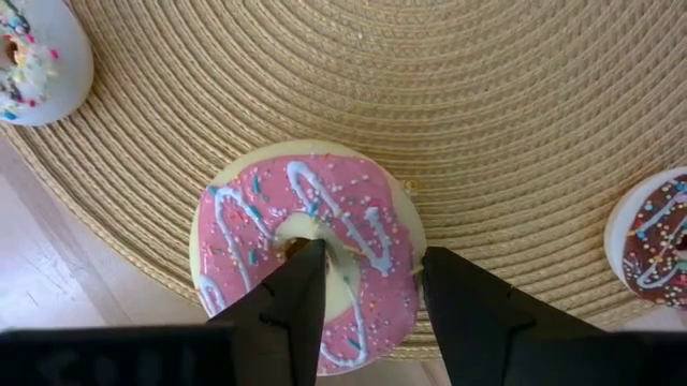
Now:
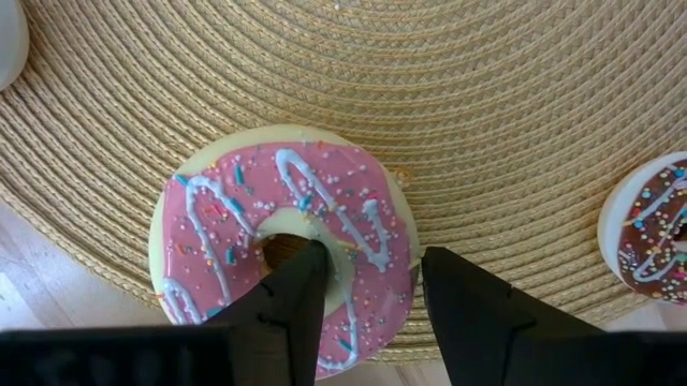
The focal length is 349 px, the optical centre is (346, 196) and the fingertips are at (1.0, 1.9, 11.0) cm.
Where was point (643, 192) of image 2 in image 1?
[646, 204]
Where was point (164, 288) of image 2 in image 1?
[200, 284]
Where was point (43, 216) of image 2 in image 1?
[101, 222]
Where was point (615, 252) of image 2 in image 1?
[620, 260]
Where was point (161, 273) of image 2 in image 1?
[198, 272]
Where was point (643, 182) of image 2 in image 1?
[646, 195]
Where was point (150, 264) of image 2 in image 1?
[191, 265]
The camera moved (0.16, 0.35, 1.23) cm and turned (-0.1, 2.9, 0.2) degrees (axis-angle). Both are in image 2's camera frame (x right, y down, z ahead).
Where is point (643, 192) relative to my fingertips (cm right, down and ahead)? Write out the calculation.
Match in image 1: (646, 204)
Lens distortion: small
Without the rotation = (646, 204) rotated by (0.1, -2.9, -0.2) degrees = (617, 202)
Shift in x = 617 − 643 = -26 px
Pixels from centre = 617 − 346 = 271 px
Depth = (focal length × move right − pixels from centre × move ahead) / shift = (349 × 0.16 − 271 × 1.23) / (-26) = (55.84 − 333.33) / (-26) = -277.49 / (-26) = 10.7 cm
Right of the camera = (x − centre x) × depth / focal length = (643 − 346) × 10.7 / 349 = 9.1 cm
Down from the camera = (y − centre y) × depth / focal length = (192 − 196) × 10.7 / 349 = -0.1 cm
Offset = (right, down, depth) − fingertips = (9.1, -0.1, 10.7) − (1.0, 1.9, 11.0) = (8.1, -2.0, -0.3) cm
Would the fingertips close on that exact spot? no
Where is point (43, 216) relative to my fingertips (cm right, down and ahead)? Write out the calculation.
Match in image 1: (101, 222)
Lens distortion: small
Without the rotation = (101, 222) rotated by (0.1, -2.9, -0.2) degrees = (74, 223)
Shift in x = 74 − 43 = 31 px
Pixels from centre = 74 − 346 = -272 px
Depth = (focal length × move right − pixels from centre × move ahead) / shift = (349 × 0.16 − (-272) × 1.23) / 31 = (55.84 − (-334.56)) / 31 = 390.4 / 31 = 12.6 cm
Right of the camera ≈ -11.1 cm
Down from the camera ≈ 0.7 cm
Offset = (right, down, depth) − fingertips = (-11.1, 0.7, 12.6) − (1.0, 1.9, 11.0) = (-12.1, -1.2, 1.6) cm
Would the fingertips close on that exact spot? no
